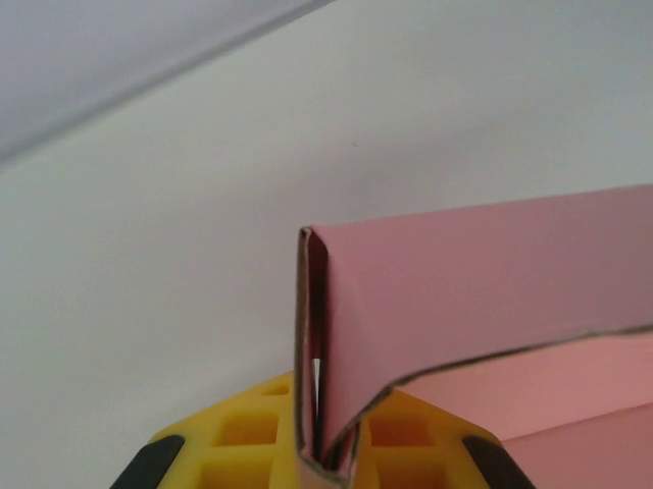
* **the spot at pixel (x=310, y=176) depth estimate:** 338mm
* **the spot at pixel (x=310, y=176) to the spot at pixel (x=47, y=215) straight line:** 246mm
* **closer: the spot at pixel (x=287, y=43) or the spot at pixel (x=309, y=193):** the spot at pixel (x=309, y=193)
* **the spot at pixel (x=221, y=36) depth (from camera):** 426mm
